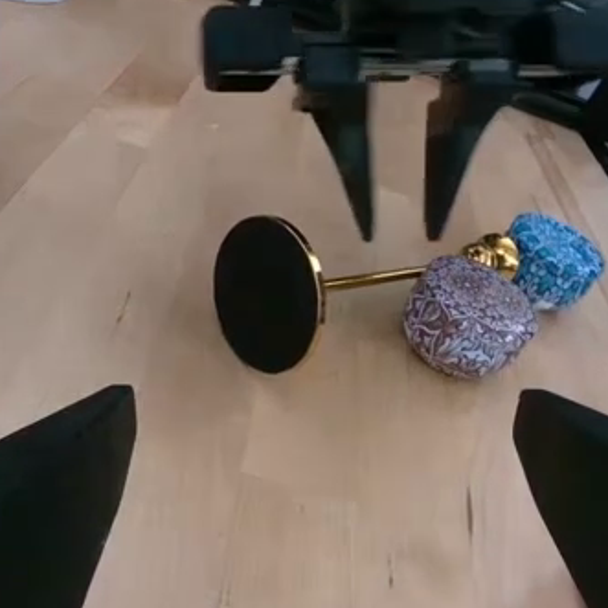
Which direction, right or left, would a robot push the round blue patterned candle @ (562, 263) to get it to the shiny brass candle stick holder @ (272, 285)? left
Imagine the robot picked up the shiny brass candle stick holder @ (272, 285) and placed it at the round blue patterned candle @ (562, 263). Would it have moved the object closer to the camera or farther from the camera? farther
